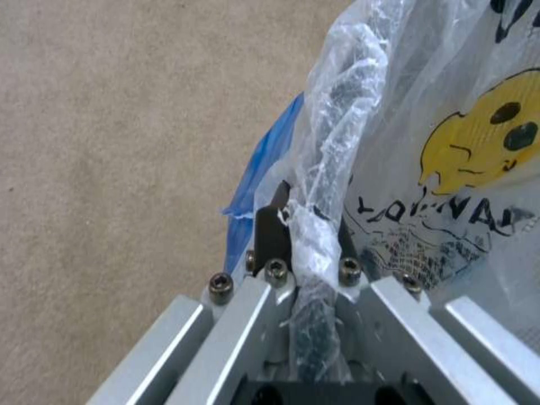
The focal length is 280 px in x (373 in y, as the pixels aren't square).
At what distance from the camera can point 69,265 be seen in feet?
1.295

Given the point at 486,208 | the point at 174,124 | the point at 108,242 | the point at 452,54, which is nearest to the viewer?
the point at 452,54

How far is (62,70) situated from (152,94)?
170 mm

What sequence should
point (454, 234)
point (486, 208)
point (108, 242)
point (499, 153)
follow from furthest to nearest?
point (108, 242) > point (454, 234) > point (486, 208) > point (499, 153)

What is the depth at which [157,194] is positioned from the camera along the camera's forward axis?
450mm

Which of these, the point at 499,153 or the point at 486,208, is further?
the point at 486,208

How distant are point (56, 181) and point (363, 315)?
0.510 metres

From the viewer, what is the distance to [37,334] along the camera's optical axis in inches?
14.22

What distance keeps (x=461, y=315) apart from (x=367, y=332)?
0.089 ft

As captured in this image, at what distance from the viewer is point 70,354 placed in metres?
0.359

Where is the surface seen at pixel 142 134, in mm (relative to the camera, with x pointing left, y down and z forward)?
(226, -93, 481)

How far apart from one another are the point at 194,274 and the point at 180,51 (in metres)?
0.348

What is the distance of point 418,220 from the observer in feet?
0.772

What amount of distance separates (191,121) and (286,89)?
19.5 cm

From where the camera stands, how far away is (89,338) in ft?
1.208

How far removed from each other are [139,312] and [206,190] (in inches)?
6.83

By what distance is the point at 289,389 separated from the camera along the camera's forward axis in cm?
6.3

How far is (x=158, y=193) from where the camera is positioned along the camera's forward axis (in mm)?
452

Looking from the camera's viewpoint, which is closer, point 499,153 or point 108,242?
point 499,153

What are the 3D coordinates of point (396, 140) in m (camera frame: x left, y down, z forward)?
(-0.091, -0.035, 0.197)

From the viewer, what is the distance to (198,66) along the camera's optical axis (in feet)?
1.794

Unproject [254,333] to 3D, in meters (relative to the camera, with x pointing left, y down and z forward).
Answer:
(0.004, 0.027, 0.078)

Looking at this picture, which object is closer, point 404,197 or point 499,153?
point 499,153
